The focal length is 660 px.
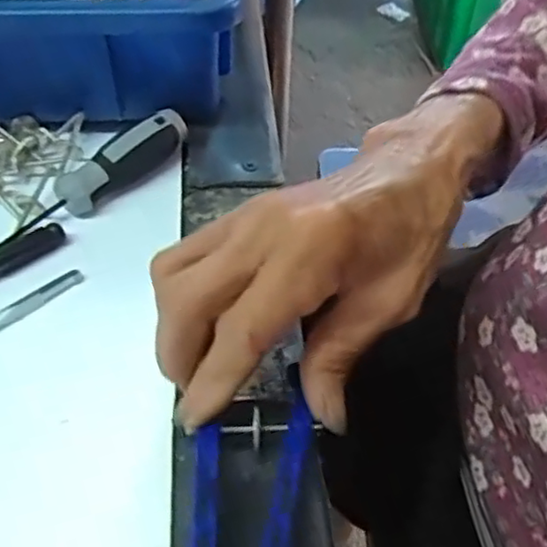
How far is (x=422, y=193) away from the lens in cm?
22.8

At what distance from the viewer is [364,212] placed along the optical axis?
0.212m

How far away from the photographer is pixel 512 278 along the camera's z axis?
10.38 inches

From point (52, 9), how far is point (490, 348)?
255mm

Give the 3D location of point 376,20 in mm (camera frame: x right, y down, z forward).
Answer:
(318, -769, 2028)

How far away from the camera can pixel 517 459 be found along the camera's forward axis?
253 millimetres

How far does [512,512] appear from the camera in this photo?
253 mm

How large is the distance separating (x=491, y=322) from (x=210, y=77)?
212 mm

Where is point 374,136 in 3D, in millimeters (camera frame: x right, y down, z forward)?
(41, -55, 265)

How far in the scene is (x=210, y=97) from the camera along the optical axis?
387 mm

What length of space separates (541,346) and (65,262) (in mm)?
217

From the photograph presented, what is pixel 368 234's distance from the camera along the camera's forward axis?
0.691ft

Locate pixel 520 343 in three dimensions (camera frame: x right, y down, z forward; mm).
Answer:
(96, 27, 249)

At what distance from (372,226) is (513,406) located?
96 millimetres

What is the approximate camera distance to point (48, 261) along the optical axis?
0.318 metres

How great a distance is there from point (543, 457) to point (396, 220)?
0.341 ft

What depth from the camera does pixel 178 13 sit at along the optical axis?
325 mm
